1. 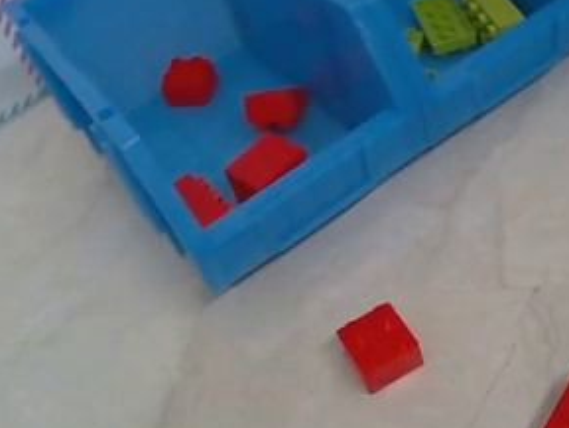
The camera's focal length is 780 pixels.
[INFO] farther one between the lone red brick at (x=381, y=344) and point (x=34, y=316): Point (x=34, y=316).
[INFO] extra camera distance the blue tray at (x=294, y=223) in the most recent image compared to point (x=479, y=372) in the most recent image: 0.058 metres.
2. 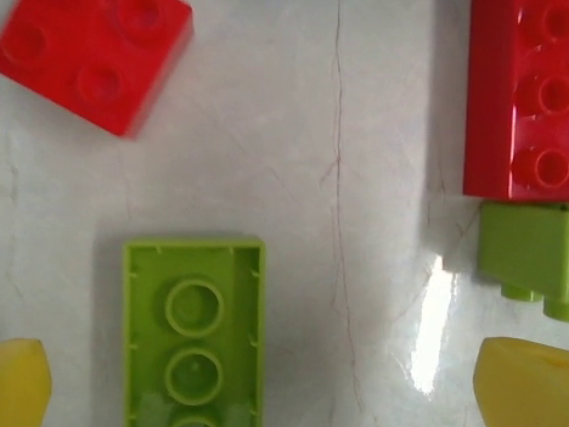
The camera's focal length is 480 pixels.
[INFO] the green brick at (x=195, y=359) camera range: 0.111 metres.
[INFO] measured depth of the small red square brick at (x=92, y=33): 0.092 metres.
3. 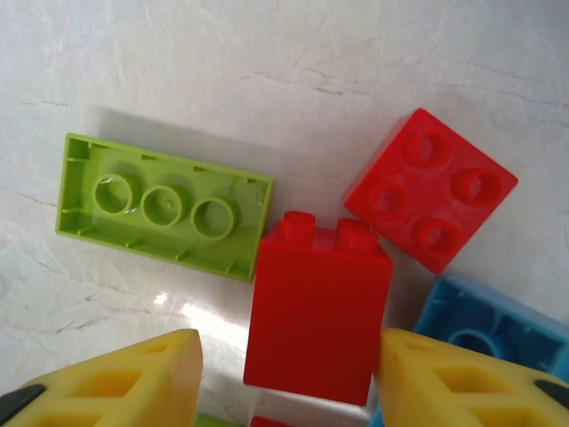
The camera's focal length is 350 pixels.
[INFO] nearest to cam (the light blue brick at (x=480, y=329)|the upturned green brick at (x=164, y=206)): The light blue brick.
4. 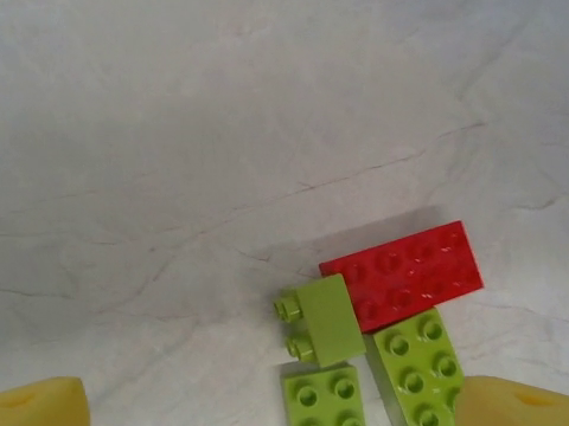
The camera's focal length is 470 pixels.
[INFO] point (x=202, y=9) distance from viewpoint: 0.219 metres.
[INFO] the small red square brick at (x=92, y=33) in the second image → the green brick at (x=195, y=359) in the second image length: 0.074 metres.
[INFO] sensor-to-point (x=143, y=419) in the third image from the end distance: 0.110 metres.
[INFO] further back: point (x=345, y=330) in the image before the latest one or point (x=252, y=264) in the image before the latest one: Point (x=252, y=264) in the image before the latest one.
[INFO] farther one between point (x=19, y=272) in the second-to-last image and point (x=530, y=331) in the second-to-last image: Point (x=19, y=272) in the second-to-last image.
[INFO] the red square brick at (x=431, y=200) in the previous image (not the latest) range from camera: 0.088 metres.
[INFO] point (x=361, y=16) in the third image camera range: 0.102 metres.
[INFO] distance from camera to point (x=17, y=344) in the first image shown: 0.473 metres.
